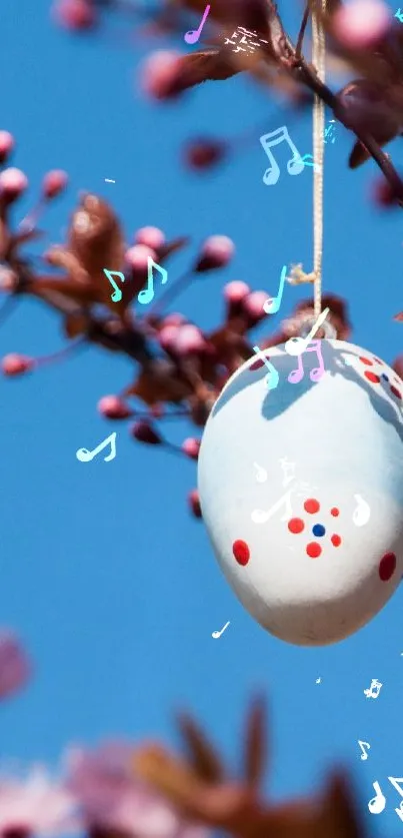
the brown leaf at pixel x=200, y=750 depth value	39 centimetres
